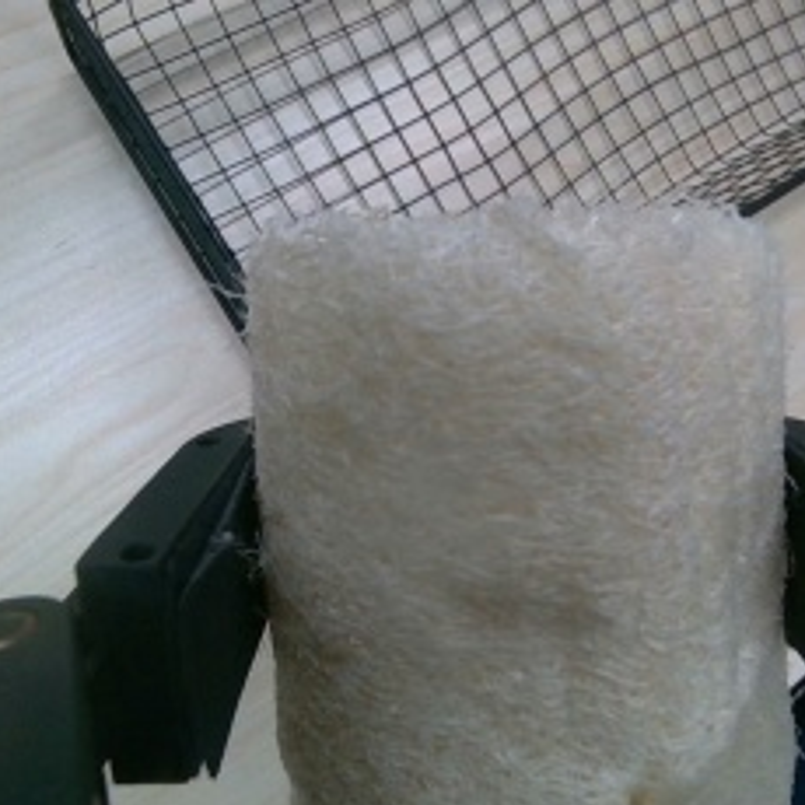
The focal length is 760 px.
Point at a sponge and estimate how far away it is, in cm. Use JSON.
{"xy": [519, 355], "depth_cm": 6.8}
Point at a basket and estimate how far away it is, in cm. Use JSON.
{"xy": [292, 106], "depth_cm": 26.0}
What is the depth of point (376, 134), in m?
0.27
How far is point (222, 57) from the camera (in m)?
0.25
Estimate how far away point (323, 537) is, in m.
0.08
